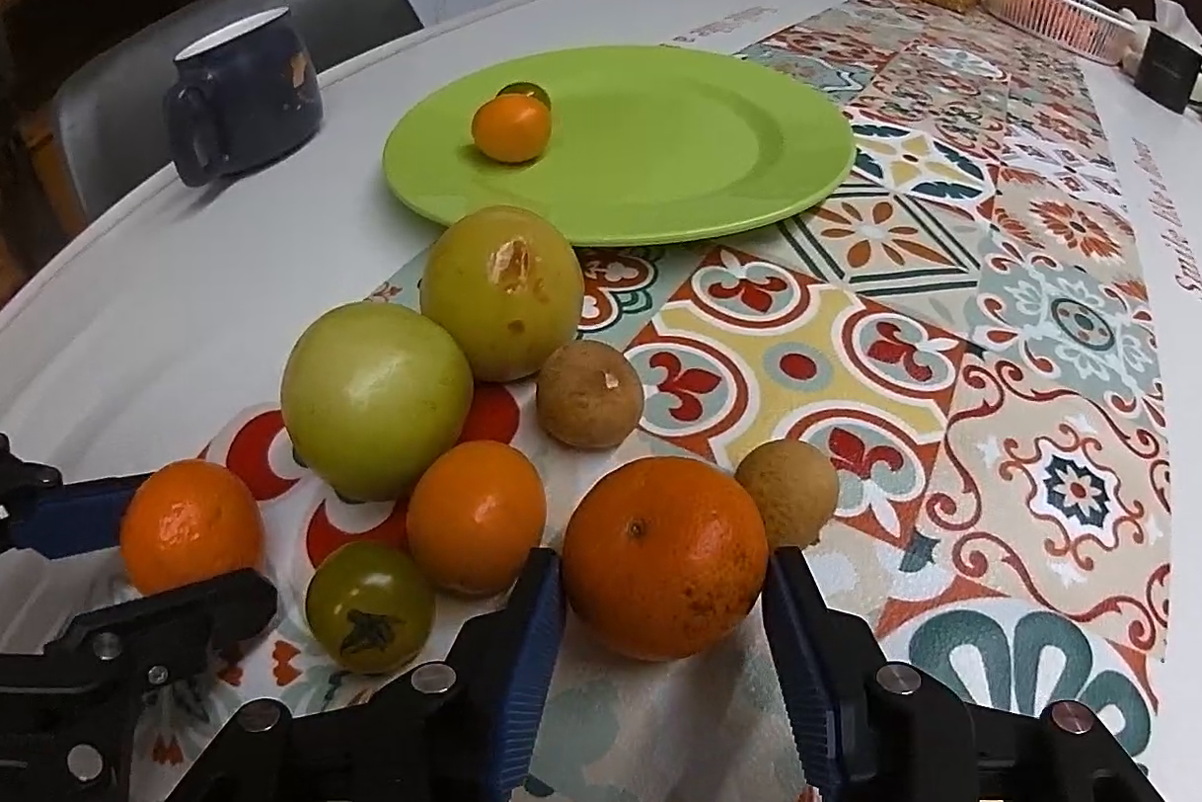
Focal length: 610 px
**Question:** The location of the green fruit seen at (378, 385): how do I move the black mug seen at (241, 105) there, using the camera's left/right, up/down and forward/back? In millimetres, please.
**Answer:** 174 to the right; 162 down; 125 back

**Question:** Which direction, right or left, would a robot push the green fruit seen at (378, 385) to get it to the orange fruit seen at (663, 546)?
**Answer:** right

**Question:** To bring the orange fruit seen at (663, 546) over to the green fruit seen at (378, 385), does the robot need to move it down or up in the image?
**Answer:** up

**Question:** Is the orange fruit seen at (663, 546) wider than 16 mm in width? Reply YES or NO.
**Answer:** YES.

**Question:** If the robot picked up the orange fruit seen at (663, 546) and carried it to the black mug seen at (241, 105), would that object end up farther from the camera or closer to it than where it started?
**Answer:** farther

